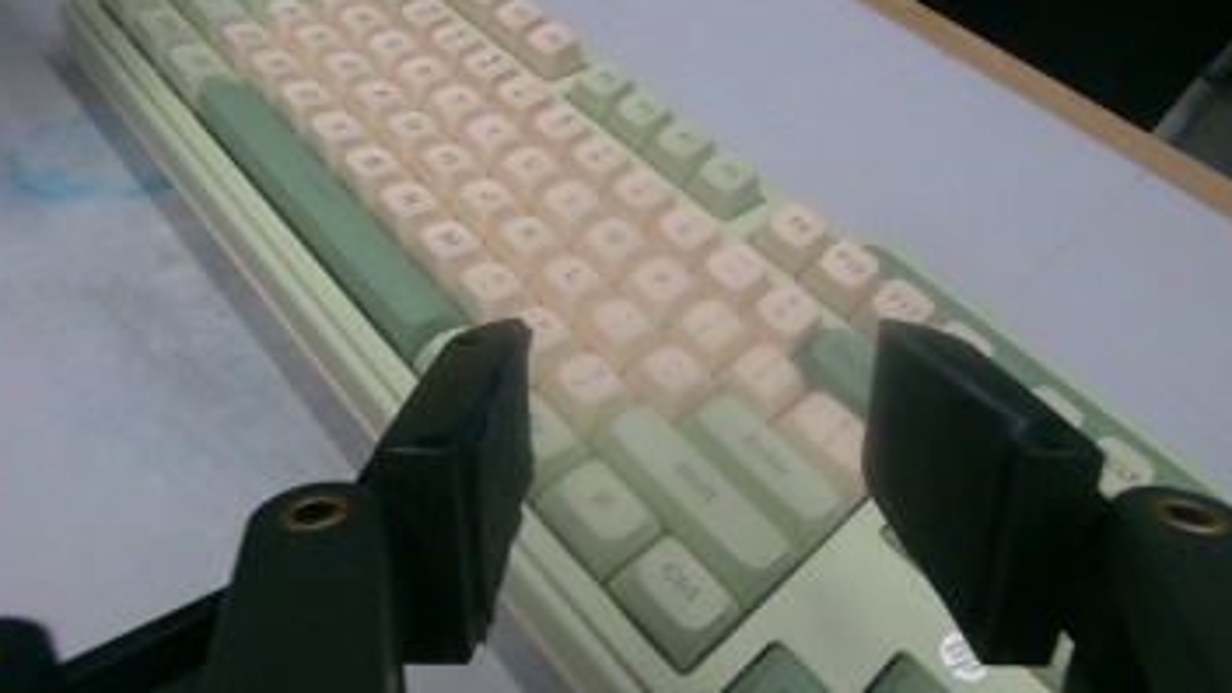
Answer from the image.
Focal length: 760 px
Tell me how wide the Ctrl key @ 680,607 is. Use mm.
=> Close to 21 mm.
which is nearer, the Ctrl key @ 680,607 or the green space bar @ 407,306
=> The nearer one is the Ctrl key.
Distance of the keyboard @ 442,173 from the lens in mm?
=> That's 217 mm.
